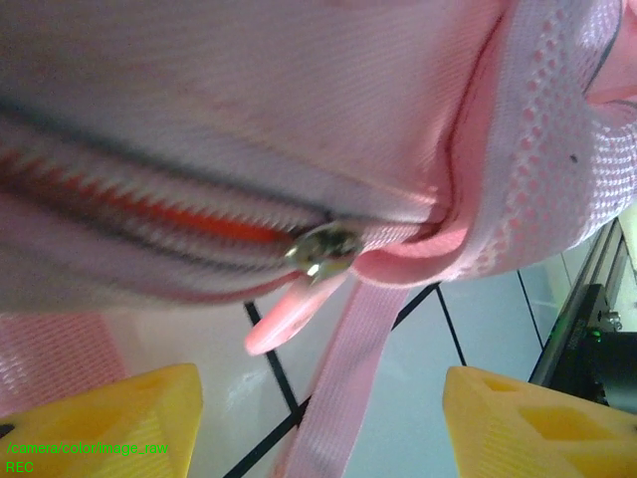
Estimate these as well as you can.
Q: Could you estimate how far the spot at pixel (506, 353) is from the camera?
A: Measured from the camera, the spot at pixel (506, 353) is 0.234 metres away.
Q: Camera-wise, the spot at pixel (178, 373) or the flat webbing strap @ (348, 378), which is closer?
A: Looking at the spot at pixel (178, 373) and the flat webbing strap @ (348, 378), the camera sits closer to the spot at pixel (178, 373).
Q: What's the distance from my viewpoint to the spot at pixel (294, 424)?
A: Along the camera's viewing axis, the spot at pixel (294, 424) is 0.124 metres out.
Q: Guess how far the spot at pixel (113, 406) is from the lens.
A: The spot at pixel (113, 406) is at a depth of 0.071 metres.
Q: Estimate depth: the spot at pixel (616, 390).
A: The camera is separated from the spot at pixel (616, 390) by 0.282 metres.
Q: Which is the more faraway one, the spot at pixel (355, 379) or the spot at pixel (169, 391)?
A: Comparing the spot at pixel (169, 391) and the spot at pixel (355, 379), the more distant object is the spot at pixel (355, 379).
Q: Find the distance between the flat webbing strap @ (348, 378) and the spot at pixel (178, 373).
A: The estimated distance from the spot at pixel (178, 373) to the flat webbing strap @ (348, 378) is 0.075 metres.
